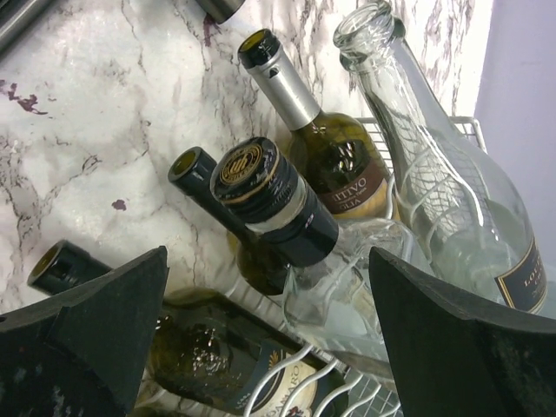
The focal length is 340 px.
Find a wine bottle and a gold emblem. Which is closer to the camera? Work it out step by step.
Wine bottle: at (460, 203), depth ~ 20.9 cm
Gold emblem: at (241, 162), depth ~ 11.9 cm
Compare the depths: 11.9 < 20.9
Closer: gold emblem
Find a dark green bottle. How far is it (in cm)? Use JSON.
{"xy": [213, 351], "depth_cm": 22.7}
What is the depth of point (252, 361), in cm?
24.1
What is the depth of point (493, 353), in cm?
6.1
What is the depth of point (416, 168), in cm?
20.1
